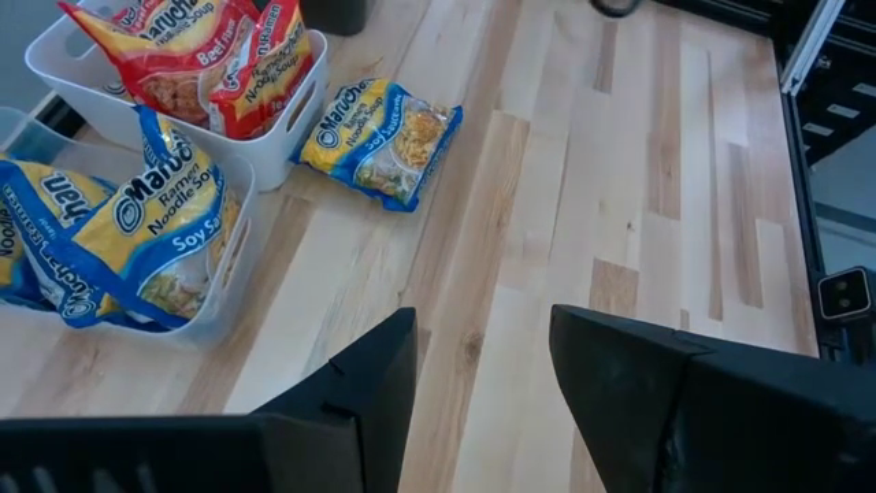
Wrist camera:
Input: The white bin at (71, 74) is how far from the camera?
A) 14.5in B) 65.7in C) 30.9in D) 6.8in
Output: A
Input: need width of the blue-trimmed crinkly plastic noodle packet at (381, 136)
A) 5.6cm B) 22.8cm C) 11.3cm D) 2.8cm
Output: C
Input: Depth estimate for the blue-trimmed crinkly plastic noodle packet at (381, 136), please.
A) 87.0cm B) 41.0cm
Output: B
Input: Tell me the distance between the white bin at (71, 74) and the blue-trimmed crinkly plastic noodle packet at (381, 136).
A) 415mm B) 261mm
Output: B
